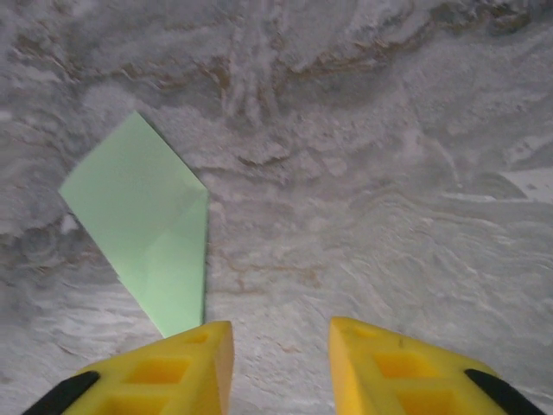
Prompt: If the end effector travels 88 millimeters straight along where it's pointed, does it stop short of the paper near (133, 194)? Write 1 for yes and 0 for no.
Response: 1

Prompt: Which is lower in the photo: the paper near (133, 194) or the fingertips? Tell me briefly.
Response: The fingertips are lower in the photo.

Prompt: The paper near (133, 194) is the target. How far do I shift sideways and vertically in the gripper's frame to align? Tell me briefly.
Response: It's 0.122 meters to the left and 0.038 meters down.

